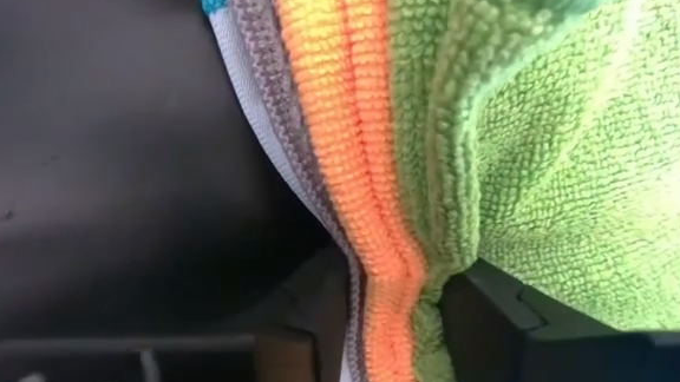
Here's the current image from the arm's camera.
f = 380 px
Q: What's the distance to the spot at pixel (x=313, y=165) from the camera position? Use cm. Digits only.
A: 8.3
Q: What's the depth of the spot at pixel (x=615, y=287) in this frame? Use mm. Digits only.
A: 111
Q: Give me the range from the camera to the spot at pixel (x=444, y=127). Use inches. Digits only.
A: 2.9
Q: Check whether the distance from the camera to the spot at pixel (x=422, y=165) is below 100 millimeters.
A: yes
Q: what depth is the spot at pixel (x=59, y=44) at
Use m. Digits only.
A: 0.069
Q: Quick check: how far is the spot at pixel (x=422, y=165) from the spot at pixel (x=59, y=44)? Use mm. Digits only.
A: 71
